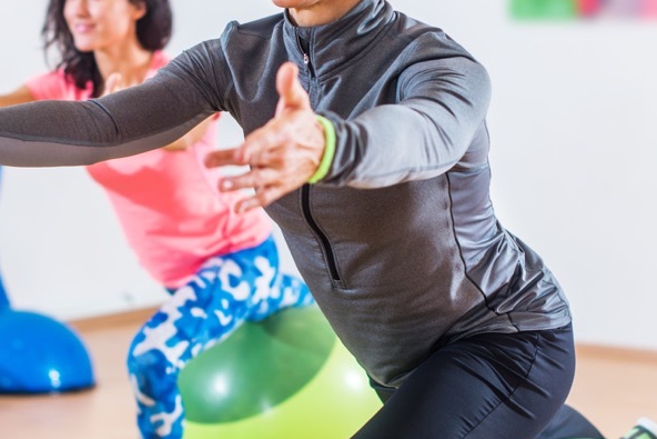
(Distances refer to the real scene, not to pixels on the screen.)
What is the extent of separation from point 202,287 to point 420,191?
1.56 m

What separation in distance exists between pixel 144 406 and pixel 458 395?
1.47m

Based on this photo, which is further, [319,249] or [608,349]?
[608,349]

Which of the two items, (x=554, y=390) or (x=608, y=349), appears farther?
(x=608, y=349)

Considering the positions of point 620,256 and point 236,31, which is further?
point 620,256

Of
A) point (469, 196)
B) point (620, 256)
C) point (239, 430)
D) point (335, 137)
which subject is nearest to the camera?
point (335, 137)

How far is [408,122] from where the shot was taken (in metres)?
1.82

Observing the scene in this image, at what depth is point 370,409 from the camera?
154 inches

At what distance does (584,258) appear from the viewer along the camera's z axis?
263 inches

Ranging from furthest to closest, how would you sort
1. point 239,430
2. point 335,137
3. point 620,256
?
point 620,256
point 239,430
point 335,137

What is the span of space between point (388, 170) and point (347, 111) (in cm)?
43

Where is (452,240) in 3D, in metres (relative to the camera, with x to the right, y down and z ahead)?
(0.17, 0.03, 2.18)

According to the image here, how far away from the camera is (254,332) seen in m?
3.93

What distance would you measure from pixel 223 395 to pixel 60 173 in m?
3.25

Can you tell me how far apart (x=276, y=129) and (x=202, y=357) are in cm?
239

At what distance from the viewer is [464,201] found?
7.14ft

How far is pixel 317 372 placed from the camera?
12.7ft

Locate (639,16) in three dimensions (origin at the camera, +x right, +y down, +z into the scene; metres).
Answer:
(1.26, -0.82, 6.49)

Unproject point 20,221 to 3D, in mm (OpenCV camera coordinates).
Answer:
(-1324, 10, 6766)

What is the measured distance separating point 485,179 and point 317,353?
5.66 ft

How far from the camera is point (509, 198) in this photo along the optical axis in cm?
681

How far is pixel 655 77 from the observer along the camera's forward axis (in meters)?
6.50

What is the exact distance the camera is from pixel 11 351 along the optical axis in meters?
5.64
